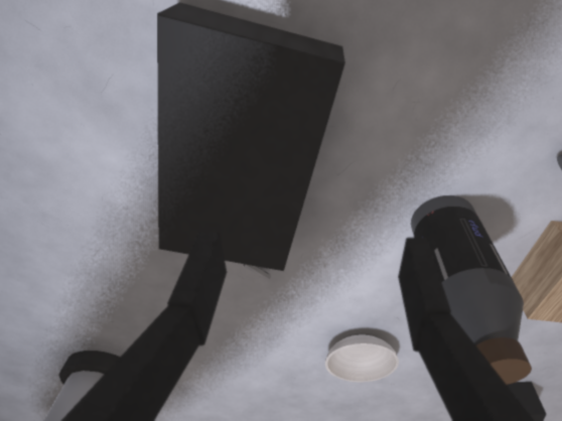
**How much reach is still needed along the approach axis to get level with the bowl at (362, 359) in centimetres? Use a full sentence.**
The axial distance from the jaws to the bowl at (362, 359) is 16.2 centimeters.

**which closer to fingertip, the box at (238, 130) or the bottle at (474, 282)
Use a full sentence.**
Among the box at (238, 130) and the bottle at (474, 282), the end effector's fingertips are closer to the box.

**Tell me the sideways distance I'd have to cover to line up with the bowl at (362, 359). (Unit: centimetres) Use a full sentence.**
The side offset from the fingertips to the bowl at (362, 359) works out to 5.2 centimeters right.

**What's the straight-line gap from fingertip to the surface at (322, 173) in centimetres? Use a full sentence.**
Right now, the surface at (322, 173) is 17.7 centimeters from the gripper tips.

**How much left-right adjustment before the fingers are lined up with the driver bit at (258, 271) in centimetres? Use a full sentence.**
Centering the tool tip on the driver bit at (258, 271) calls for a sideways translation of 6.2 centimeters left.

